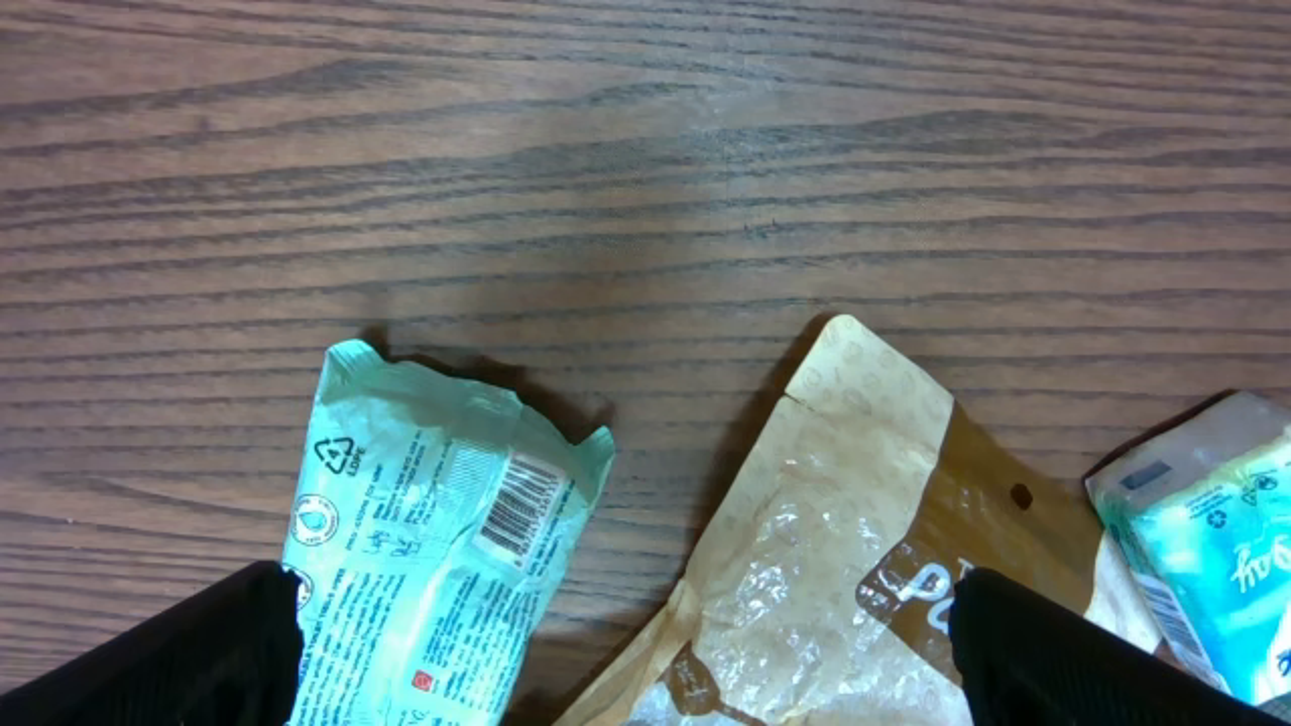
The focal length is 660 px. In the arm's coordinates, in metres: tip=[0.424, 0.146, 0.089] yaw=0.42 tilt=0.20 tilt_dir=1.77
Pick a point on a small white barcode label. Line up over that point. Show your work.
Small white barcode label: pixel (535, 480)
Spot straight below the gripper: (626, 407)
Error right in the picture ~ -0.024 m
Error up in the picture ~ -0.014 m
Picture right, in the arm's axes = (cos(yaw), sin(yaw)) = (cos(0.42), sin(0.42)) = (0.913, 0.408)
Picture up, in the arm's axes = (-sin(yaw), cos(yaw)) = (-0.408, 0.913)
Move = error right * picture right + error up * picture up = -0.024 * (0.913, 0.408) + (-0.014) * (-0.408, 0.913) = (-0.016, -0.023) m
New position = tip + move = (0.424, 0.146) + (-0.016, -0.023) = (0.408, 0.123) m
Distance to move = sqrt((-0.016)**2 + (-0.023)**2) = 0.028 m
Lined up to begin with (within 0.02 m)? 0.028 >= 0.02, so no
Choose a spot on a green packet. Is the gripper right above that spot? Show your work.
Green packet: pixel (446, 491)
Spot straight below the gripper: (626, 407)
Error right in the picture ~ -0.045 m
Error up in the picture ~ -0.016 m
Picture right, in the arm's axes = (cos(yaw), sin(yaw)) = (cos(0.42), sin(0.42)) = (0.913, 0.408)
Picture up, in the arm's axes = (-sin(yaw), cos(yaw)) = (-0.408, 0.913)
Move = error right * picture right + error up * picture up = -0.045 * (0.913, 0.408) + (-0.016) * (-0.408, 0.913) = (-0.035, -0.033) m
New position = tip + move = (0.424, 0.146) + (-0.035, -0.033) = (0.389, 0.113) m
Distance to move = sqrt((-0.035)**2 + (-0.033)**2) = 0.048 m
Lined up (within 0.02 m)? 0.048 >= 0.02, so no
